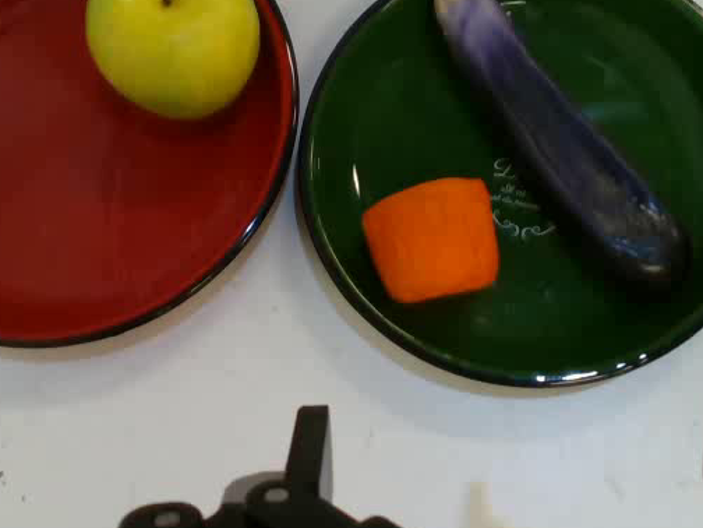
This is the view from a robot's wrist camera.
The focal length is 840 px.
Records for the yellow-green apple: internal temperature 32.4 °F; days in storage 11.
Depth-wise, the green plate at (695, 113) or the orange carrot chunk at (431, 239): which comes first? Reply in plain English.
Of the green plate at (695, 113) and the orange carrot chunk at (431, 239), the one in front from the camera's view is the orange carrot chunk.
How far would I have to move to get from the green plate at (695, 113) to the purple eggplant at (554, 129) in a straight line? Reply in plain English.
The direct distance between the green plate at (695, 113) and the purple eggplant at (554, 129) works out to 8.5 centimeters.
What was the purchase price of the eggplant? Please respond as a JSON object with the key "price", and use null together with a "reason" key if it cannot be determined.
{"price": null, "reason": "The price of the eggplant cannot be determined from the photo."}
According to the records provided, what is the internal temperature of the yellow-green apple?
32.4 °F
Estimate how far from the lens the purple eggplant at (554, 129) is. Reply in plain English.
In camera coordinates, the purple eggplant at (554, 129) has a depth of 40.6 centimeters.
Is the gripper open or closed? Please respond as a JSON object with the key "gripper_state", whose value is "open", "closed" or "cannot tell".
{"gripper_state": "cannot tell"}
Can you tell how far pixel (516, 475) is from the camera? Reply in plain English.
The distance between the camera and pixel (516, 475) comes out to 40.4 centimeters.
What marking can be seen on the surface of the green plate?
The green plate bears pale decorative lettering with a curling flourish beneath it.
